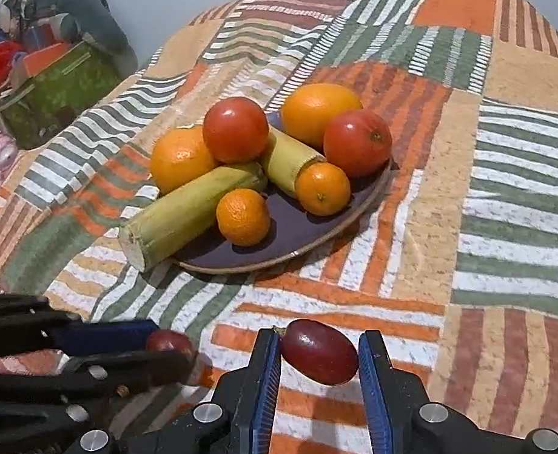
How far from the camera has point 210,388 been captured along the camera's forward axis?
0.593 feet

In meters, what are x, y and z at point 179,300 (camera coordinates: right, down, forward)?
(-0.063, 0.045, 0.227)

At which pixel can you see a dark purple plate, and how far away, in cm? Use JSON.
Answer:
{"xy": [293, 229], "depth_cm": 25.2}

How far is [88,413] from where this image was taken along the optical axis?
0.348 ft

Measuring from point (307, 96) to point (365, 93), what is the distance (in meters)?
0.123

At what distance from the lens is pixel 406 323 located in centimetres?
17.3

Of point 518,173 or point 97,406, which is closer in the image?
point 97,406

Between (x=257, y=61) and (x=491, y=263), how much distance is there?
409 mm

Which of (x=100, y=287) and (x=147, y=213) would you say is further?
(x=100, y=287)

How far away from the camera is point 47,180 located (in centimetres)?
40.8

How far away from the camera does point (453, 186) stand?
0.234 meters

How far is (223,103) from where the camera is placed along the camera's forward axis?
0.259 m

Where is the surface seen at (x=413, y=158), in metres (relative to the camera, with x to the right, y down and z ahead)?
(0.099, -0.053, 0.264)

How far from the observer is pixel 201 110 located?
17.30 inches

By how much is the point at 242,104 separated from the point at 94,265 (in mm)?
179

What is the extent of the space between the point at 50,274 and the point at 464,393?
0.334 metres

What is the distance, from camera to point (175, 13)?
134.4 cm

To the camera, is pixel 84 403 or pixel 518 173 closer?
pixel 84 403
